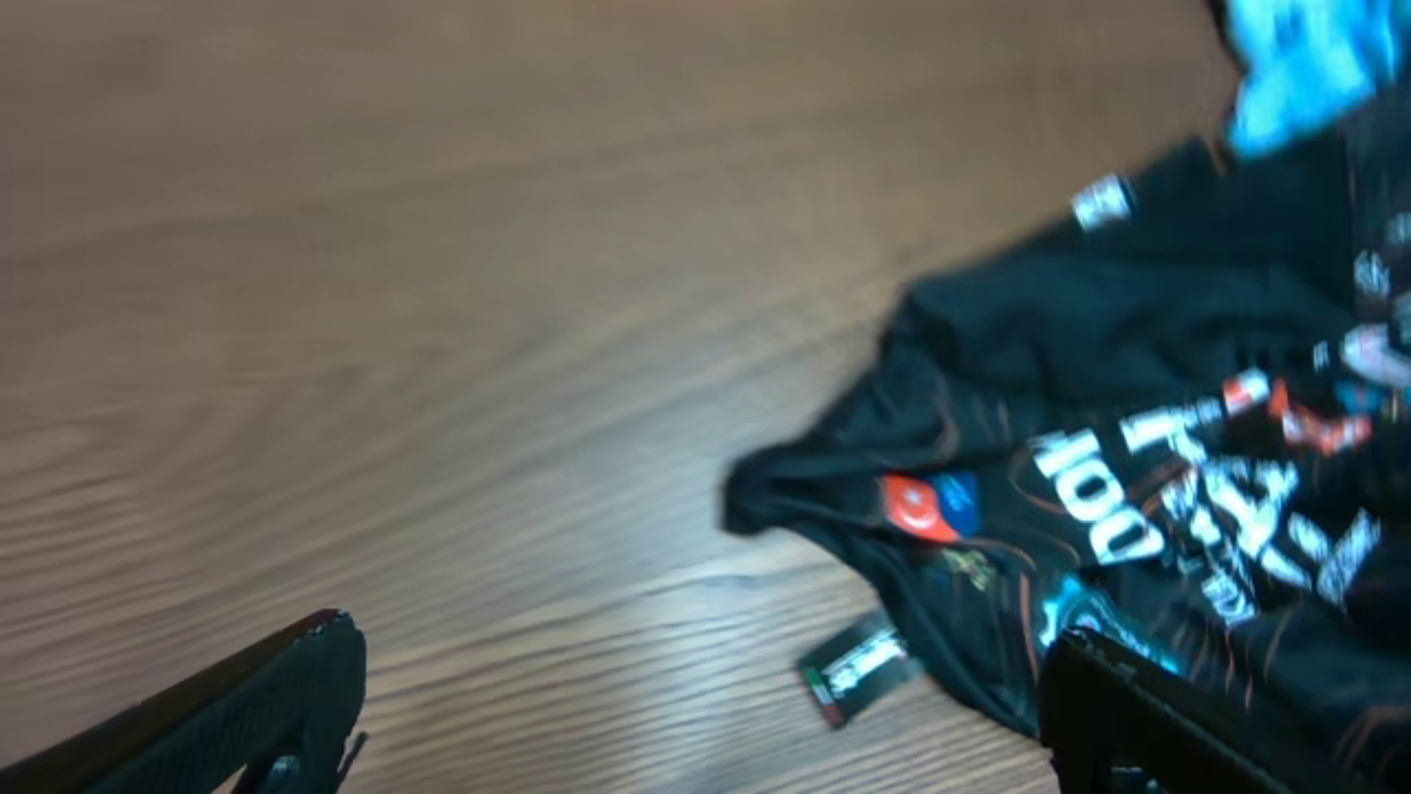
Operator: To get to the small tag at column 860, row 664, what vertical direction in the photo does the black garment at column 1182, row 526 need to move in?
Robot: down
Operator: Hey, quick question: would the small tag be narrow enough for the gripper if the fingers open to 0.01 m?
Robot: no
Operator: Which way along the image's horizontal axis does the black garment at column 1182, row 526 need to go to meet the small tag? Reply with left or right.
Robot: left
